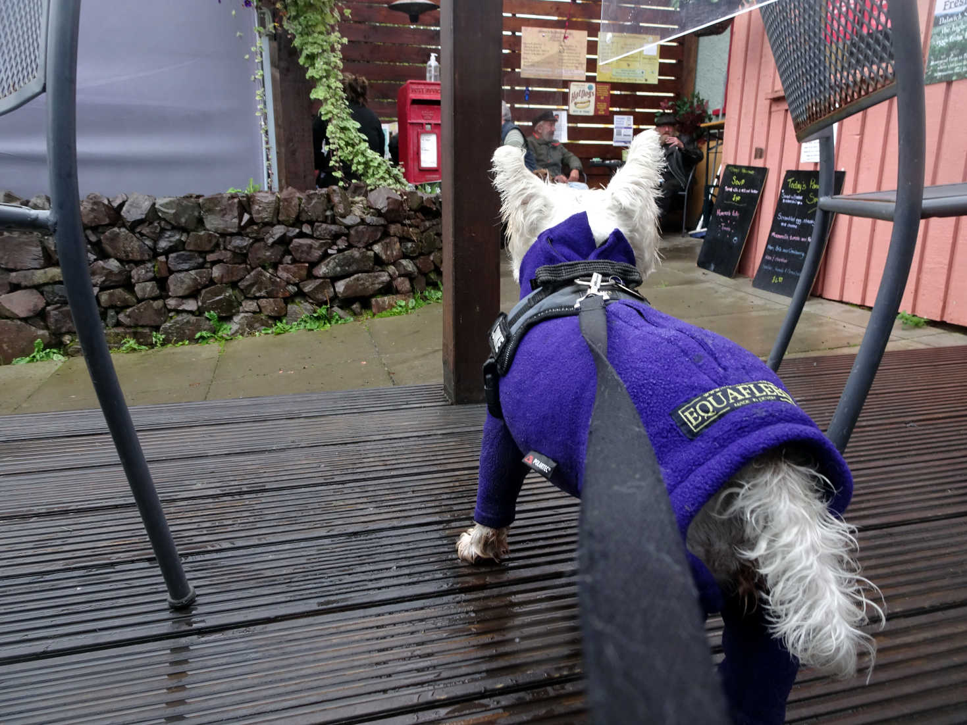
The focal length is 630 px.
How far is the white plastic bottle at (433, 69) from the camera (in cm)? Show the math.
Edge pixels: (432, 52), (432, 82)
Real size ≈ 37.1 cm
Size in the image = 82 - 52 = 30 px
Distance from the camera = focal length · real size / size in the image = 630 · 37.1 / 30 = 779.1 cm
